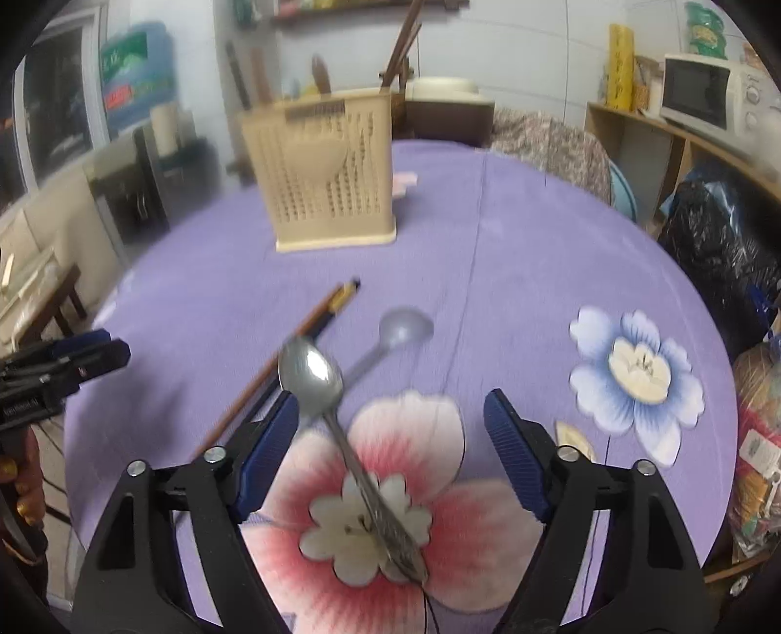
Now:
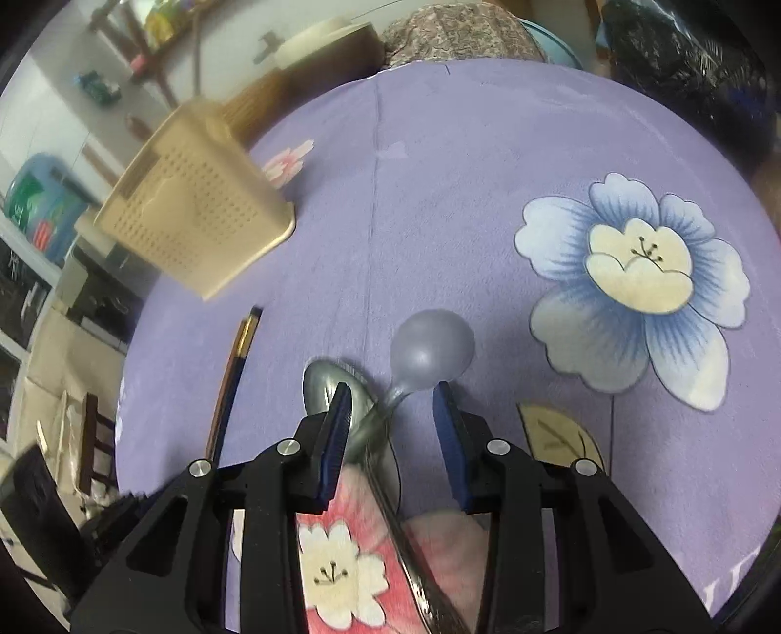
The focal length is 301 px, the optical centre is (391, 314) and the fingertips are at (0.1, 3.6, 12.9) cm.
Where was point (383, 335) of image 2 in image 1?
[469, 350]
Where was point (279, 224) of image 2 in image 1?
[386, 228]
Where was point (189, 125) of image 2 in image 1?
[383, 109]
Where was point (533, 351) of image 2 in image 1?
[569, 394]
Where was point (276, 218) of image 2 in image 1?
[386, 222]
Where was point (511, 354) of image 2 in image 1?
[556, 391]
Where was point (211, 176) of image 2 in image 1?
[367, 157]
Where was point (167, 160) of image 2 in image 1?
[348, 120]
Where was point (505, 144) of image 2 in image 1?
[575, 262]
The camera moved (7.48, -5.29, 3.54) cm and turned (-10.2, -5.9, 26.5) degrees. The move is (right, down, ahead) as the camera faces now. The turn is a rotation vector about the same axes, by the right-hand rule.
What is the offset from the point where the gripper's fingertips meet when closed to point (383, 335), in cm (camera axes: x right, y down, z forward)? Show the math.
Match in image 1: (469, 350)
Lens distortion: small
With the camera's turn undone = (469, 350) rotated by (10.2, 5.9, -26.5) degrees = (498, 251)
Disparity in x = 498 - 383 = 115 px
Pixels from centre = 498 - 391 = 107 px
Depth = (focal length * move right - pixels from centre * move ahead) / disparity = (301 * 7.48 - 107 * 3.54) / 115 = (2251.48 - 378.78) / 115 = 1872.7 / 115 = 16.3 cm
Right of the camera = (x - centre x) * depth / focal length = (383 - 391) * 16.3 / 301 = -0.4 cm
Down from the camera = (y - centre y) * depth / focal length = (335 - 314) * 16.3 / 301 = 1.1 cm
Offset = (right, down, depth) - fingertips = (-0.4, 1.1, 16.3) - (0.1, 3.6, 12.9) = (-0.5, -2.5, 3.4) cm
Between the fingers? no
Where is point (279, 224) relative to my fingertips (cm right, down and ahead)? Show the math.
Match in image 1: (386, 228)
Lens distortion: too large to triangulate
Estimated depth: about 24.6 cm
Right of the camera: about -10.0 cm
Down from the camera: about -8.1 cm
Offset = (right, down, depth) - fingertips = (-10.0, -8.1, 24.6) - (0.1, 3.6, 12.9) = (-10.1, -11.7, 11.7) cm
Between the fingers? no
